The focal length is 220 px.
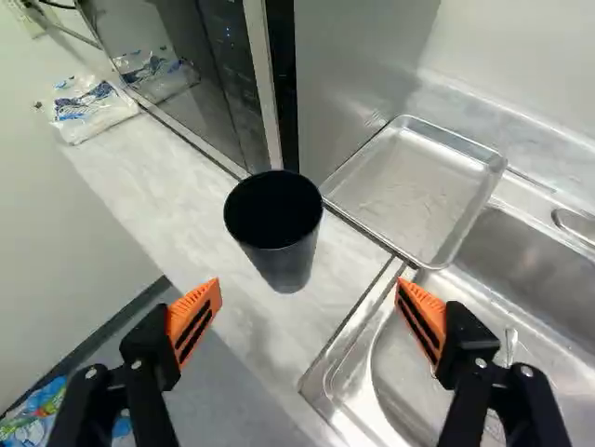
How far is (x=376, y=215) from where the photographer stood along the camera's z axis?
1.276ft

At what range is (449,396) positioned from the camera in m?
0.43

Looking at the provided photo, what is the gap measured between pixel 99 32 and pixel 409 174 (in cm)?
62.4

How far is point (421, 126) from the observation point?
490 mm

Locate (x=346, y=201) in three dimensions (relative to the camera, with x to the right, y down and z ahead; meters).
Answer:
(0.074, -0.056, 0.404)

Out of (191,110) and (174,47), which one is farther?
(191,110)

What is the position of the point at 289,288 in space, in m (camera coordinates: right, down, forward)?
(-0.022, 0.076, 0.303)

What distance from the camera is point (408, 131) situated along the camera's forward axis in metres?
0.50

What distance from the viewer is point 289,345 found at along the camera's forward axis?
0.29 m

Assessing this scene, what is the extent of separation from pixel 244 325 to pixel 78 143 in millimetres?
586

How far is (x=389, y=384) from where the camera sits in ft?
1.44

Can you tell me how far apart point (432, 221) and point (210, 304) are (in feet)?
1.21

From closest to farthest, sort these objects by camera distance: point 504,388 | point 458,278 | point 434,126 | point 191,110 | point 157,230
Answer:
point 504,388 → point 191,110 → point 157,230 → point 434,126 → point 458,278

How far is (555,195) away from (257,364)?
0.61m

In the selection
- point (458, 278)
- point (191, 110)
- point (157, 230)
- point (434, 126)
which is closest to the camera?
point (191, 110)

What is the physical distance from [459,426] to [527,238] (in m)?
0.48

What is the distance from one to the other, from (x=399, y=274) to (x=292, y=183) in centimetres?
22.4

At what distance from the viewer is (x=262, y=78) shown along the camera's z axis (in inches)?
7.55

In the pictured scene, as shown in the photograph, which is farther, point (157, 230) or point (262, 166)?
point (157, 230)

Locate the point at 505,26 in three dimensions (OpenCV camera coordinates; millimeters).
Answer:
(330, -340, 345)

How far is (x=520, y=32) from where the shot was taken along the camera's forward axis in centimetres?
33.8

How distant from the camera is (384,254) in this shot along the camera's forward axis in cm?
35.1

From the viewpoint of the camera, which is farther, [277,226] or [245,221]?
[277,226]
